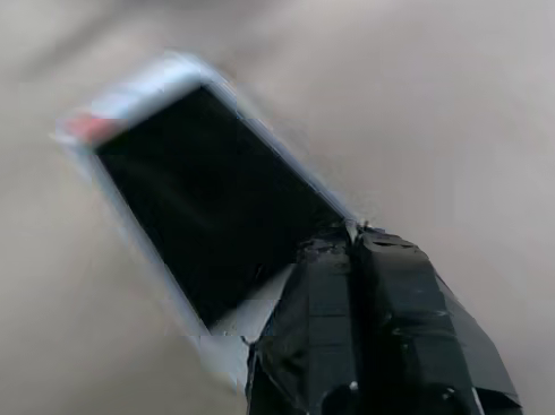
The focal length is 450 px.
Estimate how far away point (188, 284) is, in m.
0.135
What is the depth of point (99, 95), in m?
0.179
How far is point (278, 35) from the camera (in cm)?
18.6
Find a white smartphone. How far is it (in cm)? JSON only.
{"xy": [148, 135], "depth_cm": 16.4}
